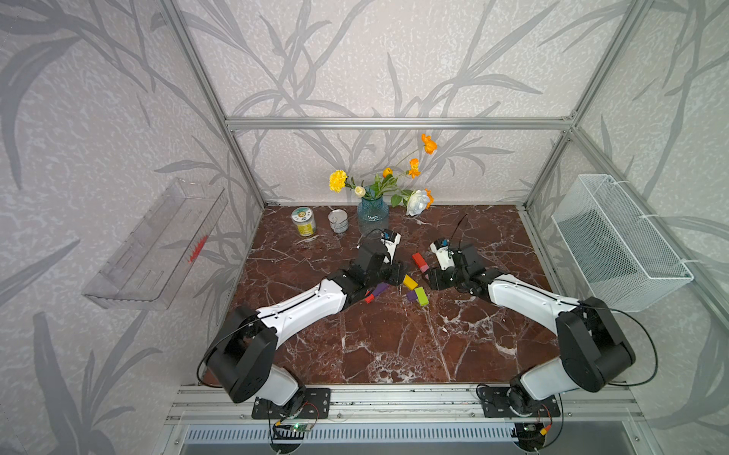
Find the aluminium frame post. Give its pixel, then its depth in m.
(244, 167), 1.080 m
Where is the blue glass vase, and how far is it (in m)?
(373, 214), 1.037 m
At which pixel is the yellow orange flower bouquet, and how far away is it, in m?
(417, 201), 0.851 m
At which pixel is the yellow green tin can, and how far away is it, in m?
(304, 217), 1.070 m
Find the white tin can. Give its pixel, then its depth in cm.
(338, 217), 110.7 cm
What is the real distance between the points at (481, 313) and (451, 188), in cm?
54.7
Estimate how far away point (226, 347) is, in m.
0.445
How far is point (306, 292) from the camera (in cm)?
54.9
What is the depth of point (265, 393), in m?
0.550
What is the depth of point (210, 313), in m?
0.917
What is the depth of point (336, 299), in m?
0.572
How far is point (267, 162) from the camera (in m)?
1.102
